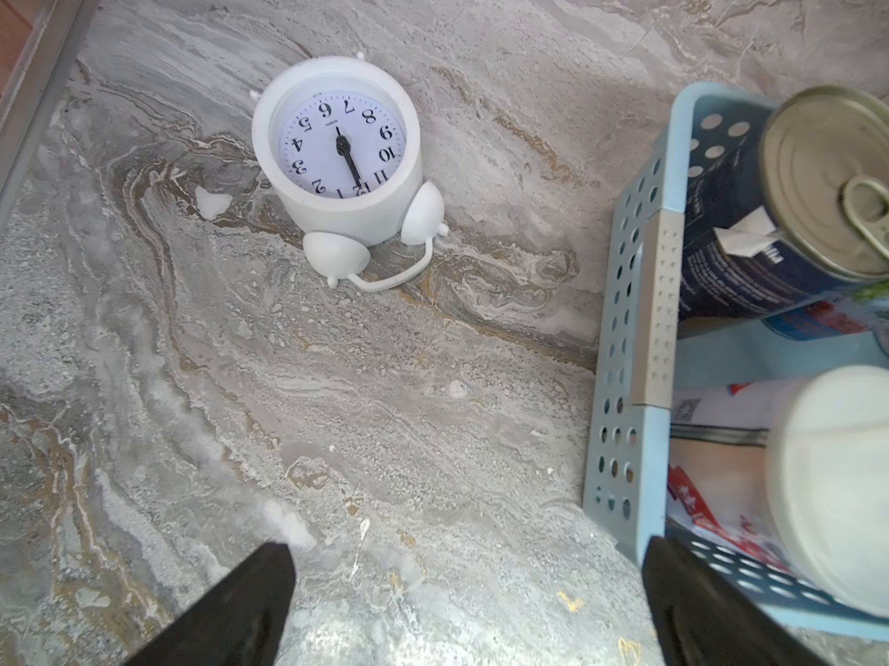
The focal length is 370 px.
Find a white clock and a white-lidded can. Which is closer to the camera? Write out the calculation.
White clock: pixel (335, 119), depth: about 20.9 cm
White-lidded can: pixel (824, 475), depth: about 10.5 cm
Compare the depths: 10.5 < 20.9
Closer to the camera: white-lidded can
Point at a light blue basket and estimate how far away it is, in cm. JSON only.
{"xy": [646, 364], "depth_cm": 14.8}
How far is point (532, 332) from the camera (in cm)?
23.0
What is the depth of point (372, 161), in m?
0.21
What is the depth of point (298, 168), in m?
0.20
